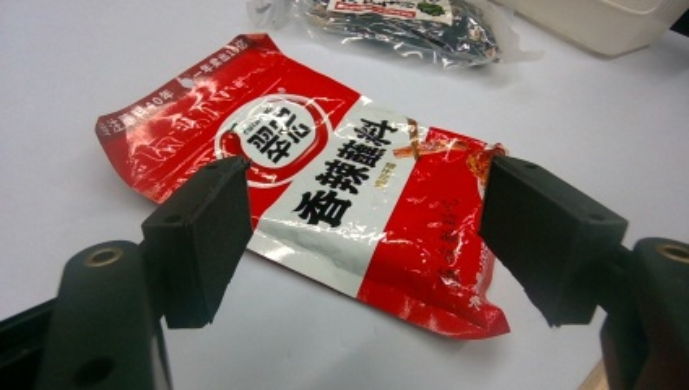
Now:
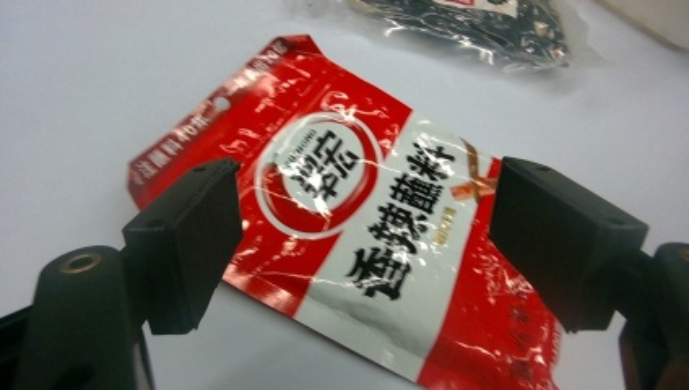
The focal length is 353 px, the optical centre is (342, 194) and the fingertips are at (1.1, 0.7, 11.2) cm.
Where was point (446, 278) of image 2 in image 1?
[382, 209]
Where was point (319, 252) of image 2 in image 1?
[269, 197]
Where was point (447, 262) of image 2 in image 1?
[385, 198]
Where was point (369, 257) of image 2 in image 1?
[315, 197]
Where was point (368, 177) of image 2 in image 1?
[317, 142]
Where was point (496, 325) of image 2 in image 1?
[428, 243]
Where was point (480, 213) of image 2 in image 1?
[418, 167]
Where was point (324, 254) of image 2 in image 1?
[274, 198]
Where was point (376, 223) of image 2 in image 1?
[322, 173]
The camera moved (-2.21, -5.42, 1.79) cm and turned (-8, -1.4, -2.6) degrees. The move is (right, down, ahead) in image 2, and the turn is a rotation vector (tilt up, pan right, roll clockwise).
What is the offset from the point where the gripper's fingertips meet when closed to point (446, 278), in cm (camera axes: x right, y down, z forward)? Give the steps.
Match in image 1: (382, 209)
Lens distortion: small
With the camera's turn undone = (382, 209) rotated by (8, 1.4, 2.6) degrees = (391, 162)
Parallax in y = 162 - 278 = -116 px
Pixels from centre = 162 - 194 = -32 px
Depth = (focal length * move down - pixels from centre * move ahead) / parallax = (353 * (-5.42) - (-32) * 1.79) / (-116) = (-1913.26 - (-57.28)) / (-116) = -1855.98 / (-116) = 16.0 cm
Right of the camera = (x - centre x) * depth / focal length = (446 - 342) * 16.0 / 353 = 4.7 cm
Down from the camera = (y - centre y) * depth / focal length = (278 - 194) * 16.0 / 353 = 3.8 cm
Offset = (right, down, depth) - fingertips = (4.7, 3.8, 16.0) - (1.1, 0.7, 11.2) = (3.6, 3.1, 4.8) cm
Would closing now pinch that exact spot? no
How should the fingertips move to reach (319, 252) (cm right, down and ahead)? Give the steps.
Match in image 1: (269, 197)
Lens distortion: small
With the camera's turn undone = (269, 197) rotated by (8, 1.4, 2.6) degrees = (278, 144)
Parallax in y = 144 - 252 = -108 px
Pixels from centre = 144 - 194 = -50 px
Depth = (focal length * move down - pixels from centre * move ahead) / parallax = (353 * (-5.42) - (-50) * 1.79) / (-108) = (-1913.26 - (-89.5)) / (-108) = -1823.76 / (-108) = 16.9 cm
Right of the camera = (x - centre x) * depth / focal length = (319 - 342) * 16.9 / 353 = -1.1 cm
Down from the camera = (y - centre y) * depth / focal length = (252 - 194) * 16.9 / 353 = 2.8 cm
Offset = (right, down, depth) - fingertips = (-1.1, 2.8, 16.9) - (1.1, 0.7, 11.2) = (-2.2, 2.1, 5.7) cm
Would closing now pinch that exact spot? no
